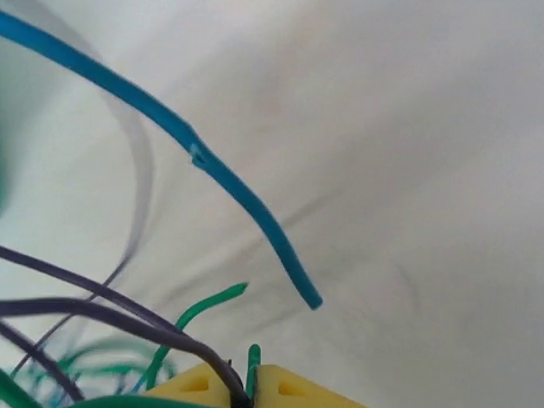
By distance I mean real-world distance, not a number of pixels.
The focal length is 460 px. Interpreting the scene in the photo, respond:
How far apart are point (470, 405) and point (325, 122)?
9.9 cm

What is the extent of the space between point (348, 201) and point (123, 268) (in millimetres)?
98

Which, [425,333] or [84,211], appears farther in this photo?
[84,211]

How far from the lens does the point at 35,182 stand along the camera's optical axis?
226 mm

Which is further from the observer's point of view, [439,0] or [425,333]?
[439,0]

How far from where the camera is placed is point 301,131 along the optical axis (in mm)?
168

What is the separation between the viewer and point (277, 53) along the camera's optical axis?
0.181 metres

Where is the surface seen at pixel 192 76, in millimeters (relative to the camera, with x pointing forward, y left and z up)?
(197, 34, 54)

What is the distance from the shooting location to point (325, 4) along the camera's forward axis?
6.97 inches

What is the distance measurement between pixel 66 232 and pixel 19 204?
4.1 cm

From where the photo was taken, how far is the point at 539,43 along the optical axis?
14.2cm

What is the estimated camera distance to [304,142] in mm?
167

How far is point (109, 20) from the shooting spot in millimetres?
230

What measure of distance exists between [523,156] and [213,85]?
11.6 cm

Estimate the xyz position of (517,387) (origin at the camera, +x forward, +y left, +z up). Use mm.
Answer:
(123, -65, -49)

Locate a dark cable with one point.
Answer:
[80, 309]

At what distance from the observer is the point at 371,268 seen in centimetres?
14.6

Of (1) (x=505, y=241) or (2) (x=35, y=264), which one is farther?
(2) (x=35, y=264)
